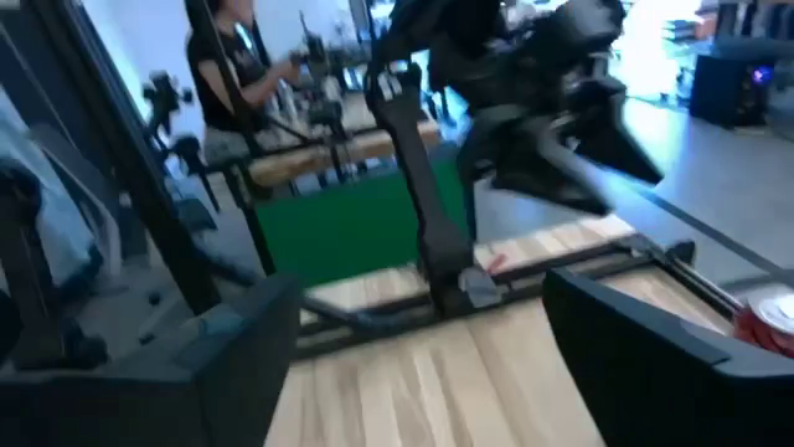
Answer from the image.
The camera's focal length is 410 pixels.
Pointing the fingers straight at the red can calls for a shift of 31.4 centimetres right and 14.8 centimetres down.
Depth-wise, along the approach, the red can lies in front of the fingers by 20.5 centimetres.
